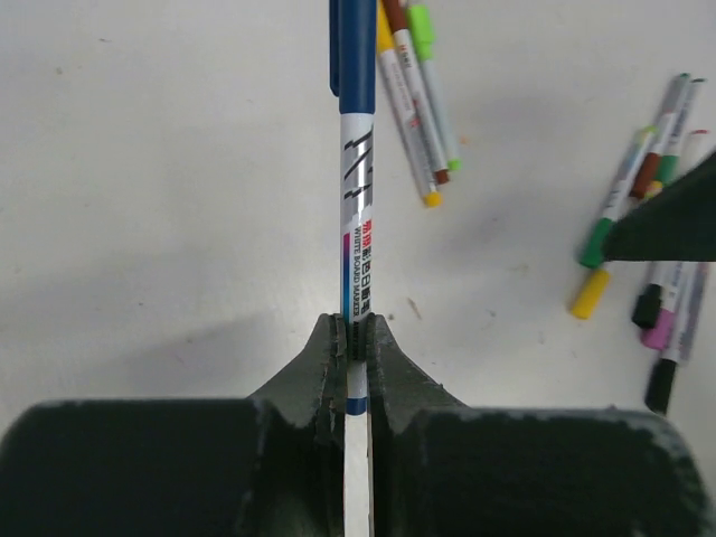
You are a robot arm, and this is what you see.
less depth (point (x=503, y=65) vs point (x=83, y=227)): point (x=83, y=227)
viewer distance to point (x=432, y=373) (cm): 26.1
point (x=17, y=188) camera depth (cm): 19.8
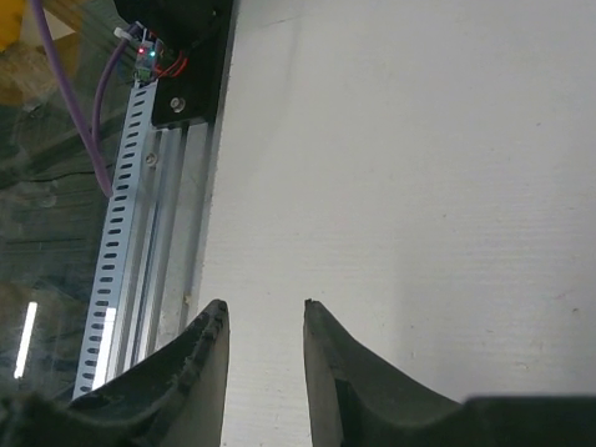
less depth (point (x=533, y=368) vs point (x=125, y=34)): point (x=533, y=368)
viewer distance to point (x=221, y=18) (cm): 44.3
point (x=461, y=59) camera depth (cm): 33.4
